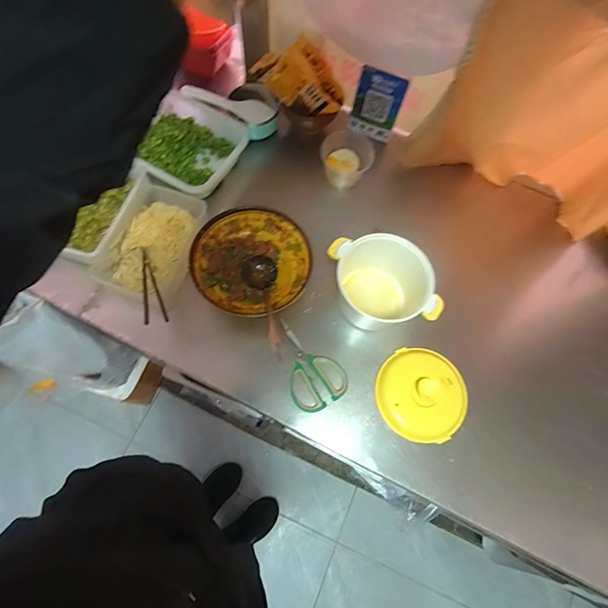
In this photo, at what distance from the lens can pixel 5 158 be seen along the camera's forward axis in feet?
0.409

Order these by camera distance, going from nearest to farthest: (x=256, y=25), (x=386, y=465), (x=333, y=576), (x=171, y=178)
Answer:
(x=386, y=465) → (x=171, y=178) → (x=256, y=25) → (x=333, y=576)

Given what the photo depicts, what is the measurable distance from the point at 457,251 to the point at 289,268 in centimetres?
49.6

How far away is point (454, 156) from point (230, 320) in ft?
2.078

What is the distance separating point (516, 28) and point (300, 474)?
52.34 inches

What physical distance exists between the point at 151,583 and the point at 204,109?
87.9cm

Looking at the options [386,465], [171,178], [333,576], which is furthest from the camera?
[333,576]

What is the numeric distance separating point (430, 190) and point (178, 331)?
68.7cm

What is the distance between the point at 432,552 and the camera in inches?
50.42

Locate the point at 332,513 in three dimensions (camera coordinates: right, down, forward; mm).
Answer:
(98, 730, 1313)

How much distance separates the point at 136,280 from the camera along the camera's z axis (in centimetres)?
73.9

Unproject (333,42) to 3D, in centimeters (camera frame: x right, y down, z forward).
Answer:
(6.4, -56.8, 81.6)

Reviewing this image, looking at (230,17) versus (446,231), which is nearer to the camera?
(230,17)

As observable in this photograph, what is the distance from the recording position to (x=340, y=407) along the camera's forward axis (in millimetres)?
706

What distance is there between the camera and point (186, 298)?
0.753 metres

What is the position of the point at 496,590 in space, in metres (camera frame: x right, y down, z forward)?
(0.633, 0.942, 1.236)

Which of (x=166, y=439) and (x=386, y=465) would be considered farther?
(x=166, y=439)

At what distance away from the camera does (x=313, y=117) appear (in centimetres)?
85.3

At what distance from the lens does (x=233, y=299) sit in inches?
28.49

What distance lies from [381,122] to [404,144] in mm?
80

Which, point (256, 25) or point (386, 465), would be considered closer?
point (386, 465)

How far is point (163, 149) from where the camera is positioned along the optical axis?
83.9 centimetres

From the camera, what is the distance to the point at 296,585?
1220mm
